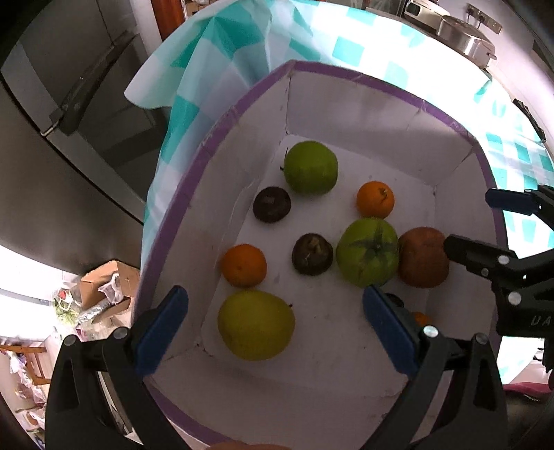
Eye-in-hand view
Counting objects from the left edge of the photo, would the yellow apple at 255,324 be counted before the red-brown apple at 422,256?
yes

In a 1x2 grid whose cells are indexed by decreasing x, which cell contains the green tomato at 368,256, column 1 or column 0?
column 0

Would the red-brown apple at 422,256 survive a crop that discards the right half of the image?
no

